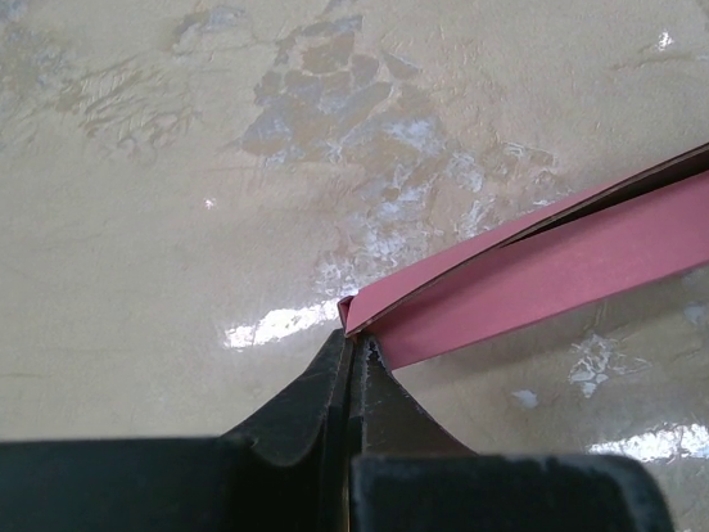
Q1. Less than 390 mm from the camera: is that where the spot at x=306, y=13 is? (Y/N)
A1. Y.

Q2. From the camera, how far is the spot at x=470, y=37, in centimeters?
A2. Roughly 23.9 cm.

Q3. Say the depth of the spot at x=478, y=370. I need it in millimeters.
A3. Looks like 216 mm.

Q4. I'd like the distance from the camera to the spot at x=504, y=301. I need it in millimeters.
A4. The spot at x=504, y=301 sits about 135 mm away.

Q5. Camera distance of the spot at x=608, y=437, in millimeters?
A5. It's 197 mm away.

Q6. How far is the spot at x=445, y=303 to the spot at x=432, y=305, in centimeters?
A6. ~0.4 cm

